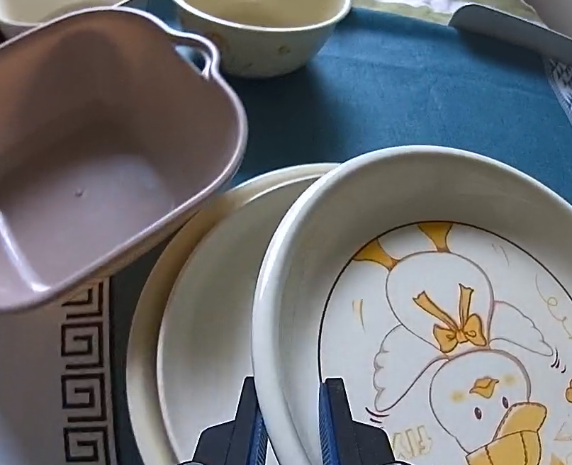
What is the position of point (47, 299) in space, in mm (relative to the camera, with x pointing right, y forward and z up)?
(-81, 132, -21)

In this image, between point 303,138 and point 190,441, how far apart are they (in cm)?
18.6

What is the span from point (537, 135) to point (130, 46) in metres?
0.316

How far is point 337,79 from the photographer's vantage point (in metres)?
0.295

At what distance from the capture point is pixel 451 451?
0.399 ft

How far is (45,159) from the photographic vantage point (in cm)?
22.2

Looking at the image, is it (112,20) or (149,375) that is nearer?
(149,375)

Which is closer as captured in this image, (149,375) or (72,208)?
(149,375)

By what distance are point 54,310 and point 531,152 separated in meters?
0.347

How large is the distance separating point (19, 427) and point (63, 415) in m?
0.024

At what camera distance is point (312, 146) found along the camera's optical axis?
26.2 cm

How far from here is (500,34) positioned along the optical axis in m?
0.367

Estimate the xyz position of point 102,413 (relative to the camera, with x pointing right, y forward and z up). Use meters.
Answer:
(-0.083, 0.172, -0.079)

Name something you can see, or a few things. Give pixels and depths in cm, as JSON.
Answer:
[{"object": "blue tablecloth", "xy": [437, 87], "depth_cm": 31.8}, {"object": "pink square bowl", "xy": [69, 165], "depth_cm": 22.3}, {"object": "plain cream plate", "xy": [196, 342], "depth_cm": 15.9}]

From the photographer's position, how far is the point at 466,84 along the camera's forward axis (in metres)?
0.329

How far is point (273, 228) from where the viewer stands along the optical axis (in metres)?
0.189

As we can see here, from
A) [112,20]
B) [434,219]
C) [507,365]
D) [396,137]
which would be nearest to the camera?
[507,365]

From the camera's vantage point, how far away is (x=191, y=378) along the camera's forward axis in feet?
0.500
